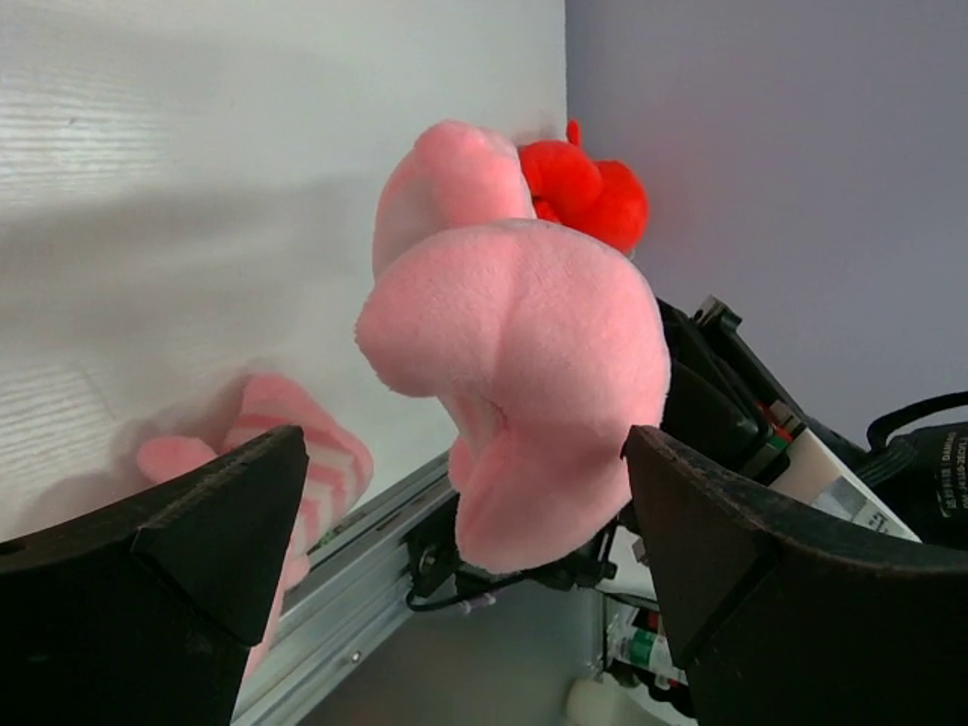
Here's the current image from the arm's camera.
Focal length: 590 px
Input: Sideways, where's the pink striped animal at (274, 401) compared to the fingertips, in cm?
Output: left: 11.4
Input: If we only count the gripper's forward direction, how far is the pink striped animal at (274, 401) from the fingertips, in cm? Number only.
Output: 11.6
